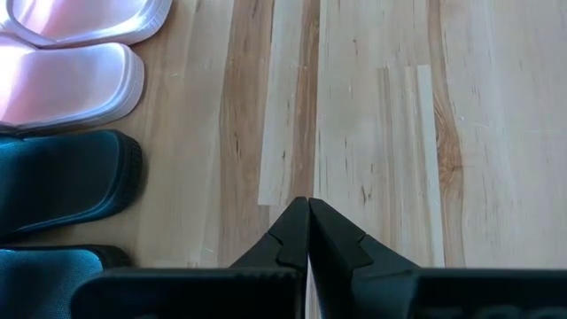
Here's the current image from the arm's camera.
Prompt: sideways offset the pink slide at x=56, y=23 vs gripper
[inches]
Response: Left: 10.3 in.

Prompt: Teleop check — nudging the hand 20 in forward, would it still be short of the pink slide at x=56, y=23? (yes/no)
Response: No.

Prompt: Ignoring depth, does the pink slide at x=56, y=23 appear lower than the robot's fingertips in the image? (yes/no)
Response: No.

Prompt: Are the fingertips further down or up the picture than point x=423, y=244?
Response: Up.

